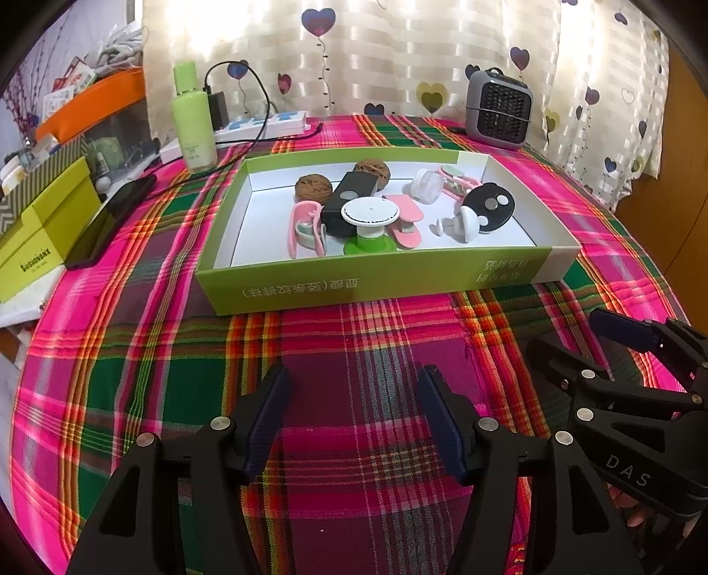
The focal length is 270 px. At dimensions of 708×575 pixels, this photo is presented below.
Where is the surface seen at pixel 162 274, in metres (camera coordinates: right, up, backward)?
(-0.144, 0.020, -0.168)

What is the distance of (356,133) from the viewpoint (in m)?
0.350

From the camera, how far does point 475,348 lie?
5.21 inches

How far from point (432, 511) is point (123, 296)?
238 mm

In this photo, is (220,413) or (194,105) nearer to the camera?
(220,413)

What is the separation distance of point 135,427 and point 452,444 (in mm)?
150

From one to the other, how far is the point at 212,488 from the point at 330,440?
0.207 ft

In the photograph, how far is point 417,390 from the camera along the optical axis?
0.117m

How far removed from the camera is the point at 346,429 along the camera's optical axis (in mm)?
108

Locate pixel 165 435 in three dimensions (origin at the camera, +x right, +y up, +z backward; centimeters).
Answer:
(-9.3, -6.7, -9.9)

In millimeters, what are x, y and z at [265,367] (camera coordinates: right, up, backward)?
(-43, -33, -126)

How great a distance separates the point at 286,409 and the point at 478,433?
79mm

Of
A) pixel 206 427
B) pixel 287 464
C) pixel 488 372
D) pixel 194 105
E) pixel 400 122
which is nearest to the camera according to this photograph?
pixel 206 427

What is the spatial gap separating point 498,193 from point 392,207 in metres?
0.104

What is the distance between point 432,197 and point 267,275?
157mm

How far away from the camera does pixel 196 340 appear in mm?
133

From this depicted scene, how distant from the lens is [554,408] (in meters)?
0.107

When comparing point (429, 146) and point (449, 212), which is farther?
point (429, 146)

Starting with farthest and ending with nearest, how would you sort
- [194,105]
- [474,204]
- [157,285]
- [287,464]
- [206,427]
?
[194,105]
[474,204]
[157,285]
[287,464]
[206,427]

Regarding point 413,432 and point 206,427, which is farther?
point 413,432

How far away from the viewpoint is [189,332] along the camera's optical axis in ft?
0.449

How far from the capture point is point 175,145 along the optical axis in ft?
1.077

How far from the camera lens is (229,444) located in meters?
0.068
